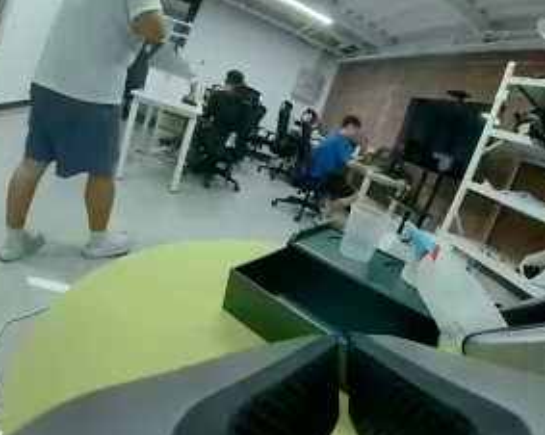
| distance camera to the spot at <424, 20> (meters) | 3.29 |
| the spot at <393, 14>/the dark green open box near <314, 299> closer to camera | dark green open box near <314, 299> |
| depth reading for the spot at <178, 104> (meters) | 2.49 |
